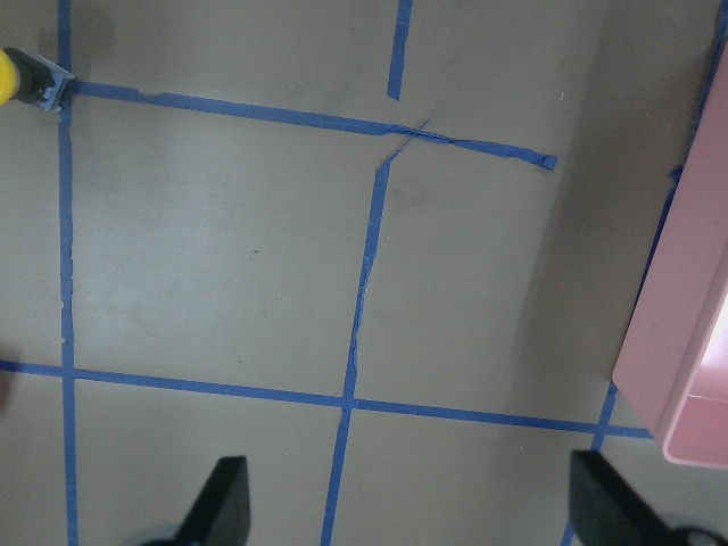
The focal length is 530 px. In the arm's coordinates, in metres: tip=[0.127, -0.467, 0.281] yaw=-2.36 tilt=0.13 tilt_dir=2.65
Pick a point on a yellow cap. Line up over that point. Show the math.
Yellow cap: at (8, 73)
Spot straight below the gripper: (370, 268)
Offset right in the picture ≈ -0.221 m
Offset up in the picture ≈ 0.146 m
Picture right, in the arm's axes = (cos(yaw), sin(yaw)) = (cos(-2.36), sin(-2.36)) = (-0.710, -0.704)
Picture up, in the arm's axes = (-sin(yaw), cos(yaw)) = (0.704, -0.710)
Move = offset right × picture right + offset up × picture up = -0.221 × (-0.710, -0.704) + 0.146 × (0.704, -0.710) = (0.260, 0.052) m
Goal = tip + move = (0.127, -0.467) + (0.260, 0.052) = (0.387, -0.415) m
Distance to move = √(0.260² + 0.052²) = 0.265 m
Lined up to begin with (within 0.02 m)? 0.265 ≥ 0.02, so no
